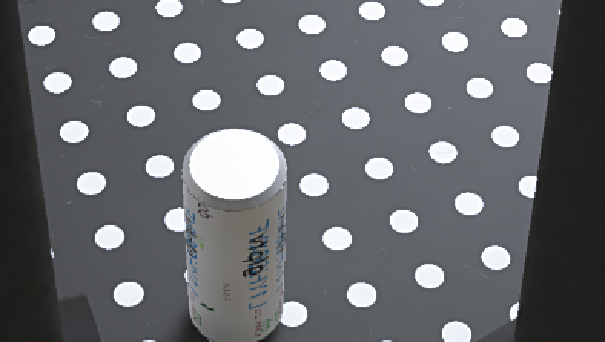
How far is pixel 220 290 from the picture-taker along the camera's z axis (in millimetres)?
900

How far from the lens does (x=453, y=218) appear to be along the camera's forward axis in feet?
3.30

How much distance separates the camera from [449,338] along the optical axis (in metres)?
0.95

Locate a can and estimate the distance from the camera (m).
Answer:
(235, 235), 0.860 m

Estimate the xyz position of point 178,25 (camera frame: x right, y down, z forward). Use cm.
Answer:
(-8.0, -9.5, 109.8)

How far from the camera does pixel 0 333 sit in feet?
1.76

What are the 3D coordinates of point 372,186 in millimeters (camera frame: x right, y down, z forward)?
(42, 9, 1020)

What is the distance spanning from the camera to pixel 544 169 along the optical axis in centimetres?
67.2

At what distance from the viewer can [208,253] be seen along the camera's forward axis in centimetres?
87.8

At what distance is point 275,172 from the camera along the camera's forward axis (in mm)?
854

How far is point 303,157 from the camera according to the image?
1032 millimetres
